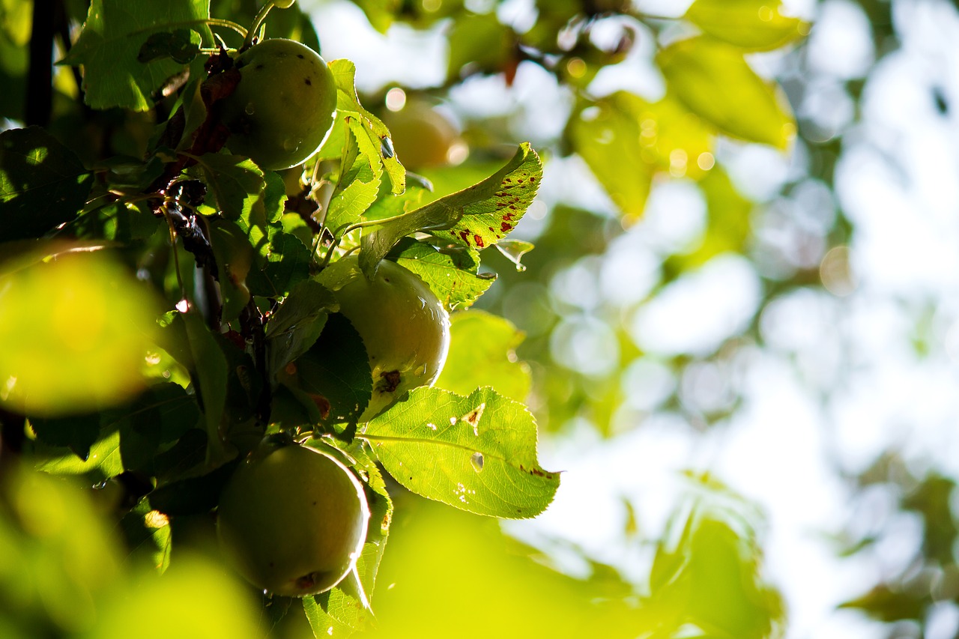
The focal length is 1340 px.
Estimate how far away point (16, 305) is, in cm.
44.5
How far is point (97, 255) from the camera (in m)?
0.470
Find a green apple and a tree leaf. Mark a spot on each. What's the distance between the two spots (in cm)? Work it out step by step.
Green apple: at (391, 327), depth: about 49.4 cm
Tree leaf: at (464, 452), depth: about 52.4 cm
Offset across the image: about 5.6 cm
Depth offset = 52.4 - 49.4 = 3.0 cm
Distance = sqrt(offset across the image^2 + depth offset^2) = sqrt(5.6^2 + 3.0^2) = 6.4 cm
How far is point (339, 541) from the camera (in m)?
0.469
